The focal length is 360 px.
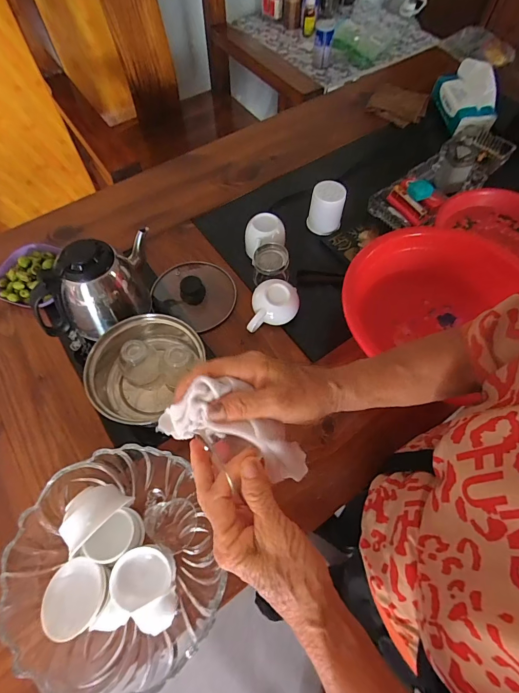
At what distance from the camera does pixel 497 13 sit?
153.9cm

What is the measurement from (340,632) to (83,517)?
0.282 meters

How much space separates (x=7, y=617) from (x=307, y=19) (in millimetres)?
1810

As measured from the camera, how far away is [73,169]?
4.765 ft

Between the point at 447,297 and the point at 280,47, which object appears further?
the point at 280,47

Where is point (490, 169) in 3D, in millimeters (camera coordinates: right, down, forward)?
(502, -384, 790)

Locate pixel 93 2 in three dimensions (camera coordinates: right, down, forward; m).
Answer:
(-0.526, -1.083, 1.131)

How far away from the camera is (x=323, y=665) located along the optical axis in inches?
9.34

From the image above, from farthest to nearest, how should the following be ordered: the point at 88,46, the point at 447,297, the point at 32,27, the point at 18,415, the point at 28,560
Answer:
1. the point at 88,46
2. the point at 32,27
3. the point at 447,297
4. the point at 18,415
5. the point at 28,560

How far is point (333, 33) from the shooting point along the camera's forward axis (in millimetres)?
1199

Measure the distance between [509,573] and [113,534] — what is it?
0.370m

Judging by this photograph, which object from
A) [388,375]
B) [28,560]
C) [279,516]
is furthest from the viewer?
[28,560]

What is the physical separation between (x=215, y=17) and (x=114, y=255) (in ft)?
3.720

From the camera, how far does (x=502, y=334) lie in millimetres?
326

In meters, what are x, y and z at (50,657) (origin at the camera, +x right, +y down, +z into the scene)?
(-0.209, 0.310, 0.363)

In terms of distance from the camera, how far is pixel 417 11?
165.0 cm

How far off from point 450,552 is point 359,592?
0.881ft

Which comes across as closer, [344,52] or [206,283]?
[206,283]

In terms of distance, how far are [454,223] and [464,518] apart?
0.623m

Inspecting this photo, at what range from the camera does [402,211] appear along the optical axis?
2.348ft

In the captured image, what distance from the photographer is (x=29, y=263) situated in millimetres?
635

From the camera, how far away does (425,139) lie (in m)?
0.854
